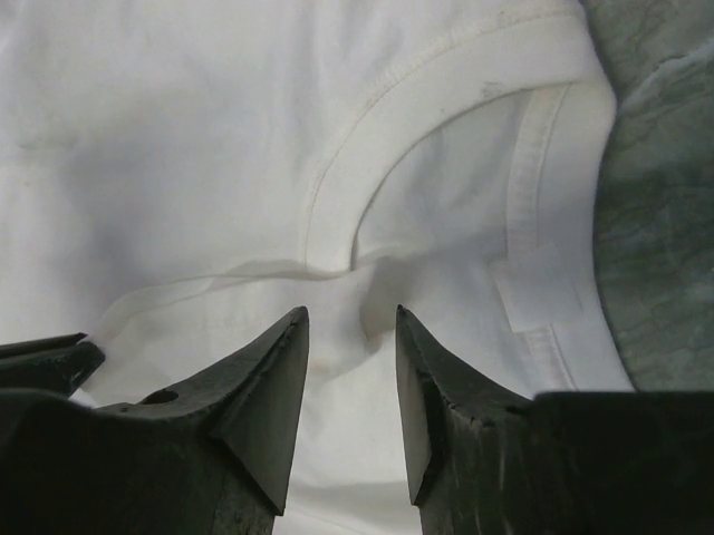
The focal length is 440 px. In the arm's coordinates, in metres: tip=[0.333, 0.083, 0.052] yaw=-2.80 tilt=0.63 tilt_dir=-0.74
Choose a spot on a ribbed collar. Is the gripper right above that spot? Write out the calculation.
Ribbed collar: pixel (446, 90)
Going straight down, the gripper lands at: (386, 278)
Offset right in the picture: about 0.022 m
Offset up in the picture: about 0.074 m
Picture right, in the arm's axes = (cos(yaw), sin(yaw)) = (cos(-2.80), sin(-2.80)) = (-0.942, -0.335)
Picture up, in the arm's axes = (-sin(yaw), cos(yaw)) = (0.335, -0.942)
Move = offset right * picture right + offset up * picture up = 0.022 * (-0.942, -0.335) + 0.074 * (0.335, -0.942) = (0.004, -0.077) m
New position = tip + move = (0.333, 0.083) + (0.004, -0.077) = (0.337, 0.006) m
Distance to move = sqrt(0.004^2 + (-0.077)^2) = 0.077 m
Lined up (within 0.02 m)? 0.077 >= 0.02, so no
